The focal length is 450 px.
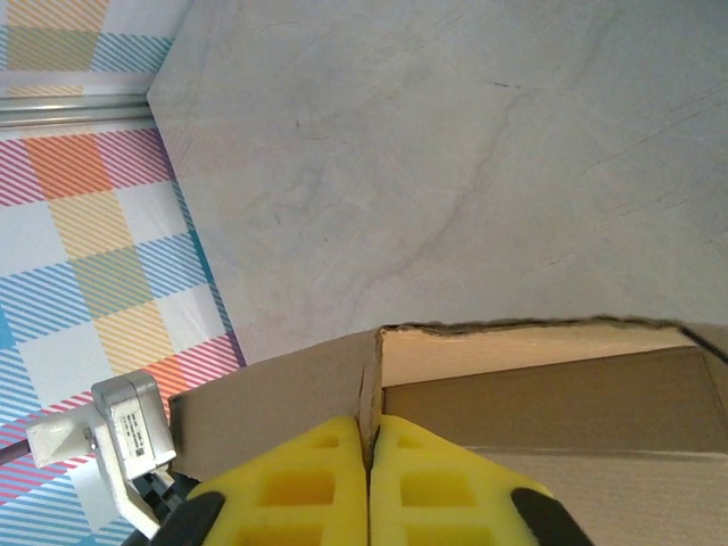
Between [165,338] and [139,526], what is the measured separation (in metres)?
0.515

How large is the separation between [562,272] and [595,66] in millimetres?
118

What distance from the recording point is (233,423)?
0.161 metres

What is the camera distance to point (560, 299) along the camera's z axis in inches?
11.29

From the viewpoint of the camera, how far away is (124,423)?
0.192 metres

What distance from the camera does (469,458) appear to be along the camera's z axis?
72mm

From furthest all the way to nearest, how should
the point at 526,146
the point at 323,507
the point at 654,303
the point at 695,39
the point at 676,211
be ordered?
the point at 526,146 > the point at 654,303 > the point at 676,211 > the point at 695,39 > the point at 323,507

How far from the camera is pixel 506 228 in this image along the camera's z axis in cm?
29.9

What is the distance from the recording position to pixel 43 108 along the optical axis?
0.598 meters

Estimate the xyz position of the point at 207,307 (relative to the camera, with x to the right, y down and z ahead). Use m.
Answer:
(-0.243, 0.053, 0.718)

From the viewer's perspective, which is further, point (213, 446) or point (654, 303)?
point (654, 303)

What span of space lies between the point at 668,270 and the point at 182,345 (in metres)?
0.633

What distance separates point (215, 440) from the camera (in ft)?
0.581

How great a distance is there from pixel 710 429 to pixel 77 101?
75.8cm

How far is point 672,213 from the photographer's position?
0.751 ft

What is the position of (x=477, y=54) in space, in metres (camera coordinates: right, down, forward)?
(0.074, -0.139, 0.279)

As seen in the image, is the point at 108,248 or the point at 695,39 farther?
the point at 108,248

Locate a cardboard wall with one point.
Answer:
[546, 398]
